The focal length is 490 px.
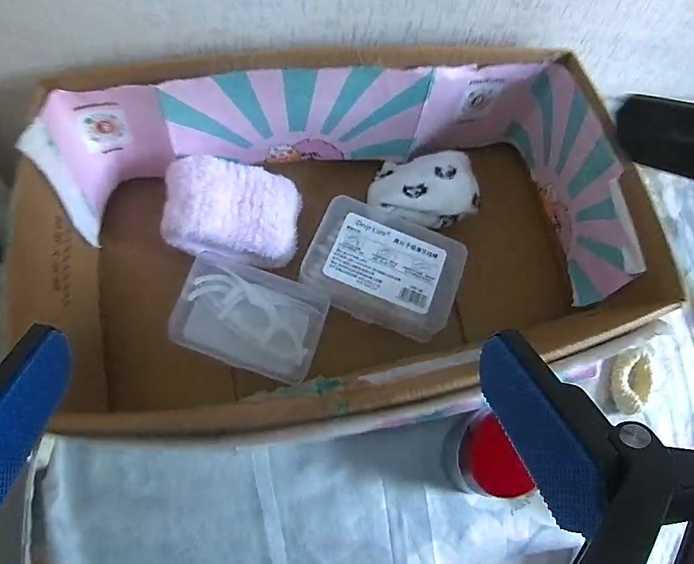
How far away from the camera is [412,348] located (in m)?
0.301

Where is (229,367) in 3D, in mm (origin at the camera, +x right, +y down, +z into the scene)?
(-68, 52, 278)

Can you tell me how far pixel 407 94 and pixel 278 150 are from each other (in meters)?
0.088

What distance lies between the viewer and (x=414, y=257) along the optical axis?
0.932 feet

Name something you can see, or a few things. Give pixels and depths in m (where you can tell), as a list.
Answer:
- labelled clear case (384,255)
- red-capped jar (495,457): 0.242 m
- cardboard box (55,263): 0.225 m
- cream scrunchie (630,382): 0.316 m
- white spotted sock (428,188): 0.299 m
- pink towel (230,211): 0.269 m

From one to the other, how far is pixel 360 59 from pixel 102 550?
32.5 cm

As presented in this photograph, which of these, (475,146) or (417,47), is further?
(475,146)

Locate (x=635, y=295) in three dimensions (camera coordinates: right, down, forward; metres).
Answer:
(0.173, 0.013, 0.254)

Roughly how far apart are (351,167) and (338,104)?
60 mm

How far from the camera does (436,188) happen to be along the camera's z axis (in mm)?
299

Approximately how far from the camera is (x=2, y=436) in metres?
0.071

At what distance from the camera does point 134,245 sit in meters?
0.289

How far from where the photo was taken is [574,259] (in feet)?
1.012

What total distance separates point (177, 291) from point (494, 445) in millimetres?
206

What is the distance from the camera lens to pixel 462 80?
10.54 inches

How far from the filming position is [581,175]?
0.285 m
